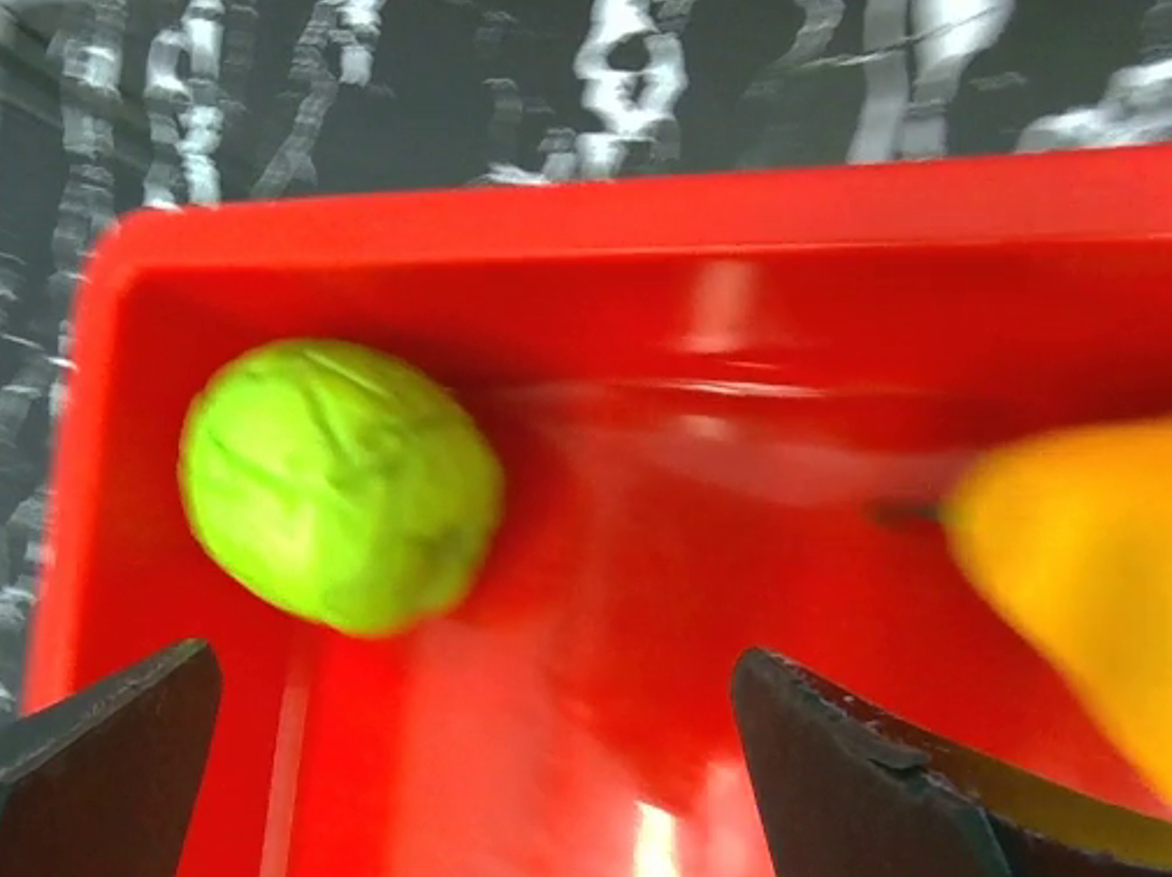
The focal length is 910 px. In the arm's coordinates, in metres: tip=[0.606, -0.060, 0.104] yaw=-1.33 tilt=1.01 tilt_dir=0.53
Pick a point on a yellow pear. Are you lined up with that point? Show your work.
Yellow pear: pixel (1084, 532)
Spot straight below the gripper: (612, 657)
Offset right in the image: about 0.092 m
Offset up in the image: about 0.024 m
Image right, in the arm's axes = (cos(yaw), sin(yaw)) = (cos(-1.33), sin(-1.33)) = (0.238, -0.971)
Image up, in the arm's axes = (-sin(yaw), cos(yaw)) = (0.971, 0.238)
Move = offset right * image right + offset up * image up = 0.092 * (0.238, -0.971) + 0.024 * (0.971, 0.238) = (0.045, -0.084) m
Goal = tip + move = (0.606, -0.060) + (0.045, -0.084) = (0.651, -0.144) m
Length of the move = sqrt(0.045^2 + (-0.084)^2) = 0.095 m
Lined up (within 0.02 m)? 0.095 >= 0.02, so no
